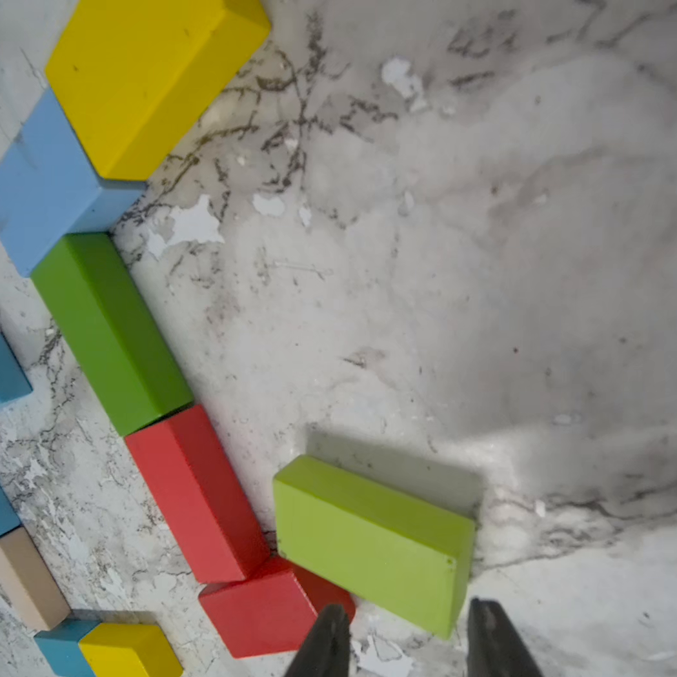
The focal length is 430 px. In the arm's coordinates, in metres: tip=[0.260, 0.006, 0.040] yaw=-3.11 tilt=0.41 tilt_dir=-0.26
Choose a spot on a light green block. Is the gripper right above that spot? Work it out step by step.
Light green block: at (384, 544)
Spot straight below the gripper: (429, 572)
Gap right in the image ≈ -0.013 m
Gap up in the image ≈ 0.003 m
Image right, in the arm's axes = (cos(yaw), sin(yaw)) = (cos(-3.11), sin(-3.11)) = (-1.000, -0.032)
Image up, in the arm's axes = (-sin(yaw), cos(yaw)) = (0.032, -1.000)
Move = gap right · image right + gap up · image up = -0.013 · (-1.000, -0.032) + 0.003 · (0.032, -1.000) = (0.013, -0.003) m
New position = tip + move = (0.260, 0.006) + (0.013, -0.003) = (0.273, 0.003) m
Length of the move = √(0.013² + (-0.003)²) = 0.013 m
Lined up (within 0.02 m)? 0.013 < 0.02, so yes
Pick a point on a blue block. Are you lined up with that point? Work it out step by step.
Blue block: at (44, 197)
Spot straight below the gripper: (429, 572)
Gap right in the image ≈ -0.129 m
Gap up in the image ≈ 0.085 m
Image right, in the arm's axes = (cos(yaw), sin(yaw)) = (cos(-3.11), sin(-3.11)) = (-1.000, -0.032)
Image up, in the arm's axes = (-sin(yaw), cos(yaw)) = (0.032, -1.000)
Move = gap right · image right + gap up · image up = -0.129 · (-1.000, -0.032) + 0.085 · (0.032, -1.000) = (0.132, -0.081) m
New position = tip + move = (0.260, 0.006) + (0.132, -0.081) = (0.392, -0.075) m
Length of the move = √(0.132² + (-0.081)²) = 0.155 m
Lined up (within 0.02 m)? 0.155 ≥ 0.02, so no
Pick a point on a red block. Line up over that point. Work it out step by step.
Red block: at (178, 450)
Spot straight below the gripper: (429, 572)
Gap right in the image ≈ -0.093 m
Gap up in the image ≈ 0.011 m
Image right, in the arm's axes = (cos(yaw), sin(yaw)) = (cos(-3.11), sin(-3.11)) = (-1.000, -0.032)
Image up, in the arm's axes = (-sin(yaw), cos(yaw)) = (0.032, -1.000)
Move = gap right · image right + gap up · image up = -0.093 · (-1.000, -0.032) + 0.011 · (0.032, -1.000) = (0.093, -0.008) m
New position = tip + move = (0.260, 0.006) + (0.093, -0.008) = (0.353, -0.002) m
Length of the move = √(0.093² + (-0.008)²) = 0.093 m
Lined up already (within 0.02 m)? 0.093 ≥ 0.02, so no
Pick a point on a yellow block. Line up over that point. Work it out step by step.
Yellow block: at (126, 652)
Spot straight below the gripper: (429, 572)
Gap right in the image ≈ -0.164 m
Gap up in the image ≈ -0.115 m
Image right, in the arm's axes = (cos(yaw), sin(yaw)) = (cos(-3.11), sin(-3.11)) = (-1.000, -0.032)
Image up, in the arm's axes = (-sin(yaw), cos(yaw)) = (0.032, -1.000)
Move = gap right · image right + gap up · image up = -0.164 · (-1.000, -0.032) + (-0.115) · (0.032, -1.000) = (0.160, 0.120) m
New position = tip + move = (0.260, 0.006) + (0.160, 0.120) = (0.420, 0.126) m
Length of the move = √(0.160² + 0.120²) = 0.200 m
Lined up already (within 0.02 m)? 0.200 ≥ 0.02, so no
